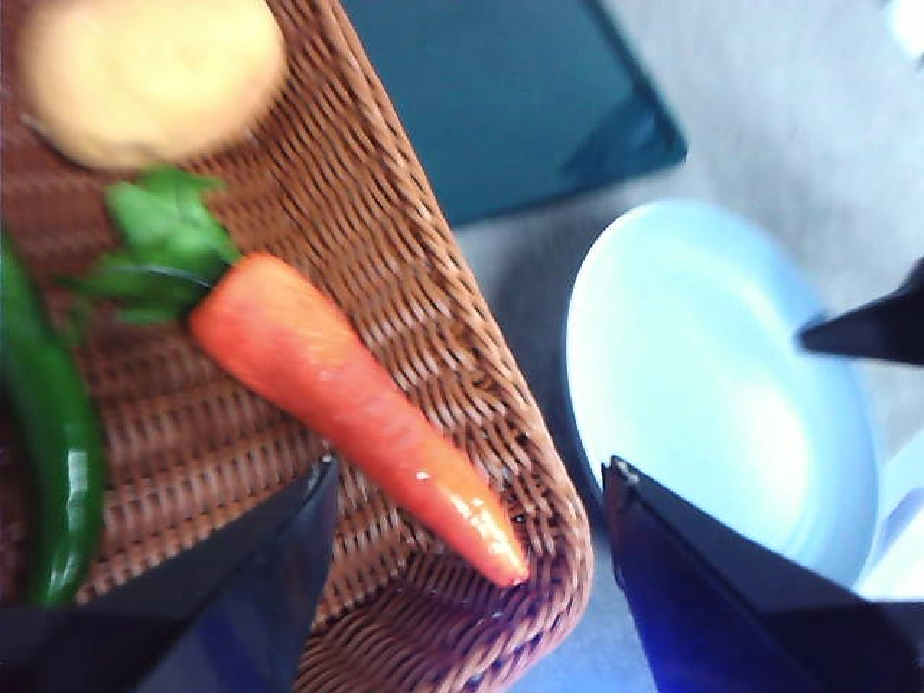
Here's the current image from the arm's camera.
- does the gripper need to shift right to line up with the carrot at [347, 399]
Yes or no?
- no
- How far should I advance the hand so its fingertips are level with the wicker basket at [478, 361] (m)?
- 0.12m from the fingertips.
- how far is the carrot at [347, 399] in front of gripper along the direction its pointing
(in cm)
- The carrot at [347, 399] is 9cm ahead.
